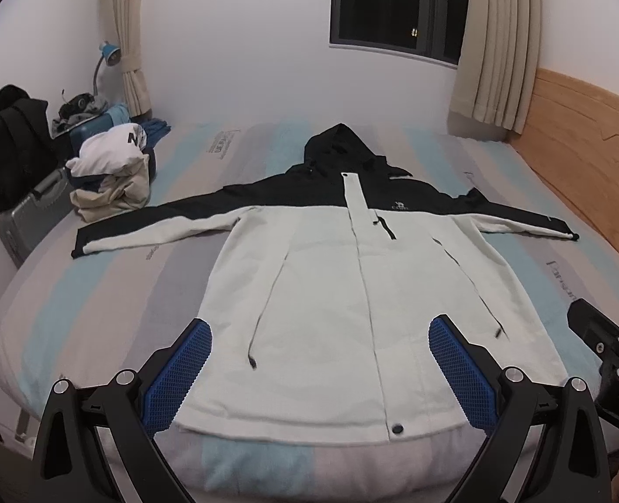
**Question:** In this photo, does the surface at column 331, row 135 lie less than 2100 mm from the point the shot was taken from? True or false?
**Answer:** true

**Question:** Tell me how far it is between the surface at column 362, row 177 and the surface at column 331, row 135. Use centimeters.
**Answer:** 21.8 cm

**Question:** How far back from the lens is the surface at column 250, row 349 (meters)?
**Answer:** 0.336 m

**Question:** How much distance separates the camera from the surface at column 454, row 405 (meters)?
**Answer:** 0.265 m

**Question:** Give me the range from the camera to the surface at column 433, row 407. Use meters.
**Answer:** 0.266 m

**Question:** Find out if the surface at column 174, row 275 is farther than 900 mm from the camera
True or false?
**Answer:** false

